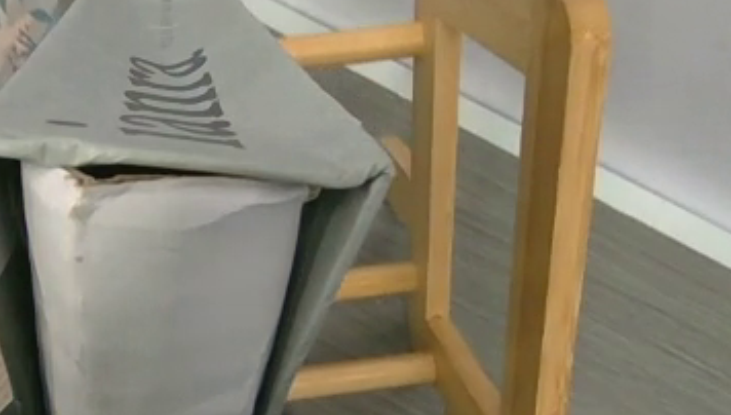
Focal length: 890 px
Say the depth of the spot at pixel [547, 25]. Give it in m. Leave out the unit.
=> 0.281
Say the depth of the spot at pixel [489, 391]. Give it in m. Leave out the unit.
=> 0.390
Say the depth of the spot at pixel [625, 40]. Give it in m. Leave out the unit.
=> 0.460
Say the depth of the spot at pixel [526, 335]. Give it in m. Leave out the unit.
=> 0.321
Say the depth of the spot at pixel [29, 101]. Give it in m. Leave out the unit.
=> 0.078
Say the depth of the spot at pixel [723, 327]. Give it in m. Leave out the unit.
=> 0.514
